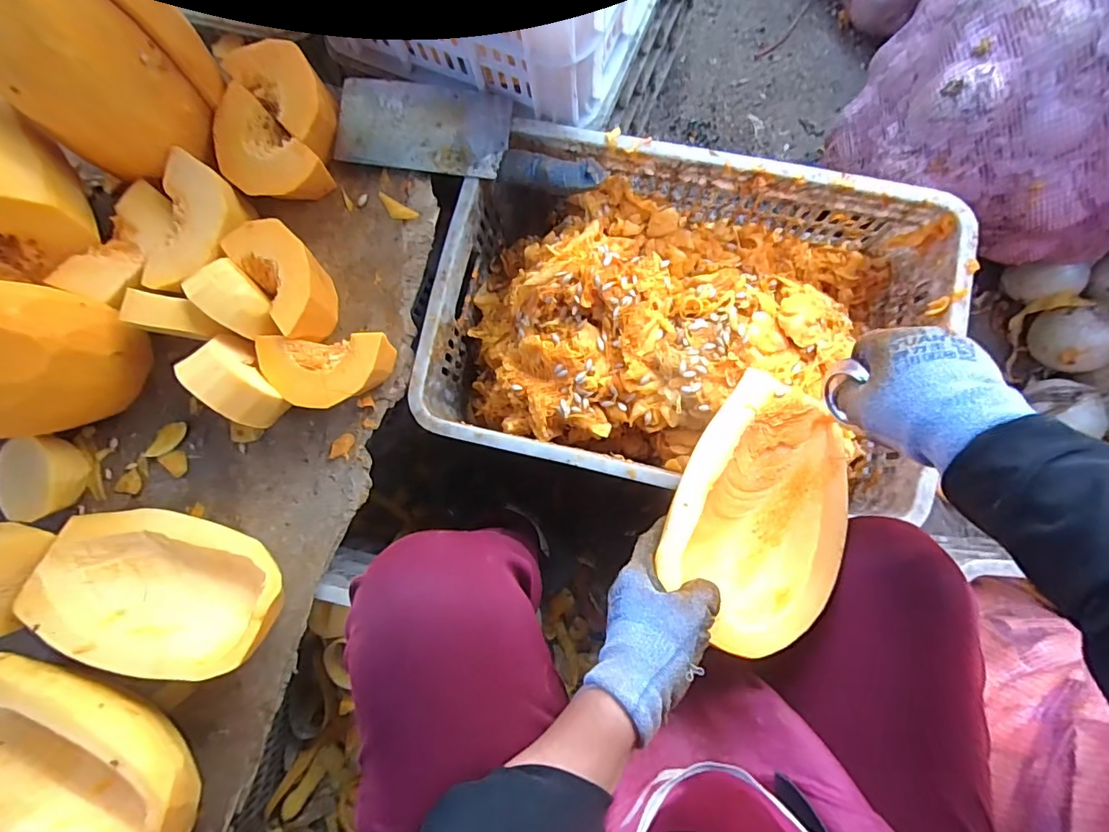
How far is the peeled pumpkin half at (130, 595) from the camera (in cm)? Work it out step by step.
Opposite edges: (16, 595), (281, 595)
Real size ≈ 26.2 cm
Size in the image = 281 - 16 = 265 px
Focal length ≈ 510 px
Distance from the camera = focal length × real size / size in the image = 510 × 26.2 / 265 = 50.4 cm
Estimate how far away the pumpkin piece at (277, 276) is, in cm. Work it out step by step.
Opposite edges: (247, 222), (328, 337)
Real size ≈ 14.4 cm
Size in the image = √((328 - 247)² + (337 - 222)²) = 141 px
Distance from the camera = focal length × real size / size in the image = 510 × 14.4 / 141 = 52.1 cm
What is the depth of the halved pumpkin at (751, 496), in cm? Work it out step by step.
Opposite edges: (815, 399), (710, 644)
Real size ≈ 23.9 cm
Size in the image = √((815 - 710)² + (644 - 399)²) = 267 px
Distance from the camera = focal length × real size / size in the image = 510 × 23.9 / 267 = 45.7 cm
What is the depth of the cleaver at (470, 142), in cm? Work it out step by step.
Opposite edges: (336, 134), (606, 174)
Real size ≈ 29.4 cm
Size in the image = √((606 - 336)² + (174 - 134)²) = 273 px
Distance from the camera = focal length × real size / size in the image = 510 × 29.4 / 273 = 54.9 cm
